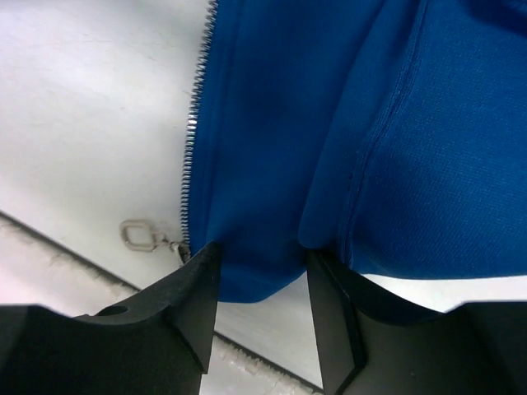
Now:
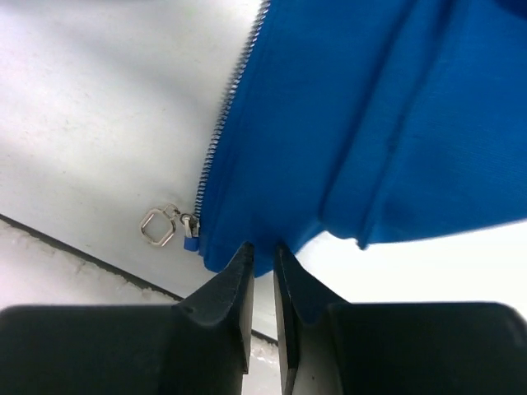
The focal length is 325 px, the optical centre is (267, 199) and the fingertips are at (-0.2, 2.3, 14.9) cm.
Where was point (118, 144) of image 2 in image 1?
[85, 144]
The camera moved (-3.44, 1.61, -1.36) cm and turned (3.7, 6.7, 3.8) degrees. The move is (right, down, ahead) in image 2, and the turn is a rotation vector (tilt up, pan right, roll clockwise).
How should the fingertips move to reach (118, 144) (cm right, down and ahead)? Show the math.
Same point in image 1: (85, 144)
Lens distortion: small
Corrected for the turn = (85, 144) rotated by (-3.7, -6.7, -3.8) degrees = (30, 176)
Parallax in x = 30 - 118 = -88 px
Pixels from centre = 30 - 267 = -237 px
Depth = (focal length * move right - pixels from centre * move ahead) / parallax = (325 * (-3.44) - (-237) * (-1.36)) / (-88) = (-1118 - 322.32) / (-88) = -1440.32 / (-88) = 16.4 cm
Right of the camera = (x - centre x) * depth / focal length = (118 - 267) * 16.4 / 325 = -7.5 cm
Down from the camera = (y - centre y) * depth / focal length = (144 - 199) * 16.4 / 325 = -2.8 cm
Offset = (right, down, depth) - fingertips = (-7.5, -2.8, 16.4) - (-0.2, 2.3, 14.9) = (-7.3, -5.1, 1.5) cm
Is that point where the fingertips would close? no
